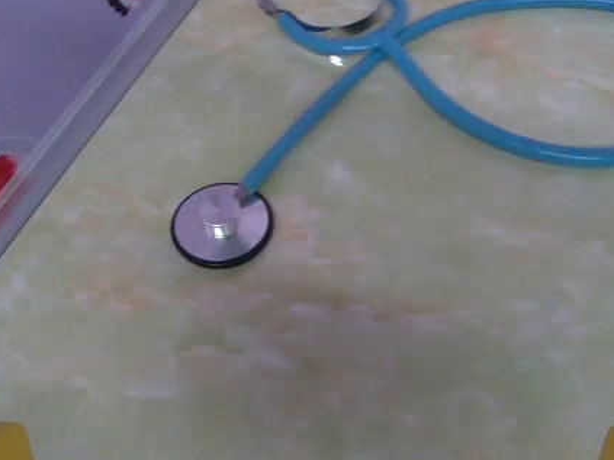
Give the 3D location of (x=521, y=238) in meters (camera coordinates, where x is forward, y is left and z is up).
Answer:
(0.241, -0.091, -0.004)

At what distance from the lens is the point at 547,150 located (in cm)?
25.4

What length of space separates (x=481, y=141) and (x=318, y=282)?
104 millimetres

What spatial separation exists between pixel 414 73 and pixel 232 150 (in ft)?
0.319

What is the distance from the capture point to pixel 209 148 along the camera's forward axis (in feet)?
0.934

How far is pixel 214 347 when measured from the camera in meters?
0.230

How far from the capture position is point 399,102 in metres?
0.288

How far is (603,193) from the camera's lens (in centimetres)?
24.8

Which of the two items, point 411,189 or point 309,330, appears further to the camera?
point 411,189

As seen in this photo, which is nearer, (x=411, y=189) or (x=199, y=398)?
(x=199, y=398)

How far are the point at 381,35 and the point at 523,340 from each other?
0.169 meters

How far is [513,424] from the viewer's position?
20.2cm

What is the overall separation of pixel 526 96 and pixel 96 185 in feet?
0.709

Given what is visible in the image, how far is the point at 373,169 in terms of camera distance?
0.879 feet

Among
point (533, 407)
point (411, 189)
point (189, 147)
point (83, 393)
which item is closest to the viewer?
point (533, 407)

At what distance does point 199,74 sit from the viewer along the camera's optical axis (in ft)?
1.029

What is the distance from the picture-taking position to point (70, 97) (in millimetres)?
375

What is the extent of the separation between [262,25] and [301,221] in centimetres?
13.6

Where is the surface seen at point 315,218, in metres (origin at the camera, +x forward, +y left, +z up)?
(0.257, -0.004, 0.005)

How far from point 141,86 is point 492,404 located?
23.9 centimetres

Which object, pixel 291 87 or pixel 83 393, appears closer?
pixel 83 393

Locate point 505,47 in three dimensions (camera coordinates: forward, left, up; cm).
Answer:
(30.1, -10.5, 9.6)

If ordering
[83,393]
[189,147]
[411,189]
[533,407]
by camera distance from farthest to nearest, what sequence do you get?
[189,147] > [411,189] > [83,393] > [533,407]
